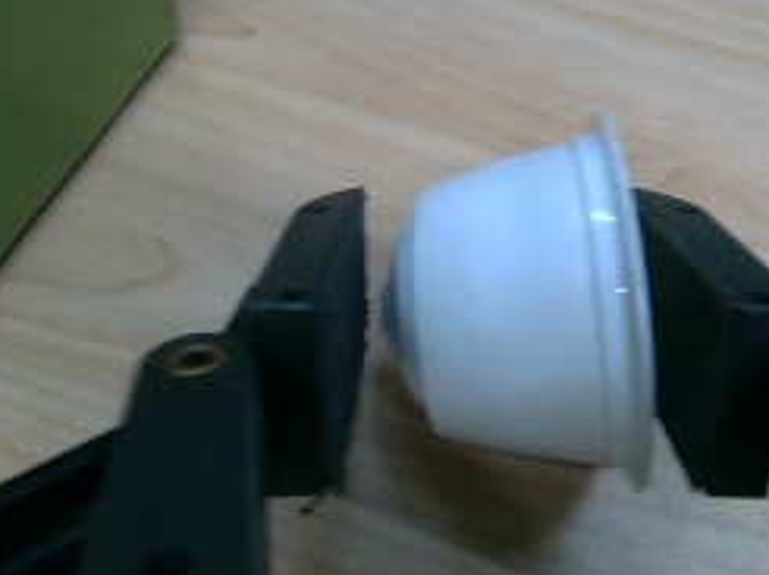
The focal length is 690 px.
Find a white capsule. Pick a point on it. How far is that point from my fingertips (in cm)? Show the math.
Where the fingertips would meet: pixel (479, 256), depth ~ 11.2 cm
White capsule: pixel (522, 312), depth ~ 7.7 cm
Forward = object depth - fingertip depth = 7.7 - 11.2 = -3.5 cm
Right of the fingertips ~ 0.2 cm
Down from the fingertips ~ 0.4 cm
Distance = sqrt(forward**2 + right**2 + down**2) = sqrt((-3.5)**2 + 0.2**2 + 0.4**2) = 3.5 cm
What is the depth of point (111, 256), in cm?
12.3
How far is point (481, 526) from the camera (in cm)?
10.3
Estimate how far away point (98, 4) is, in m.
0.124
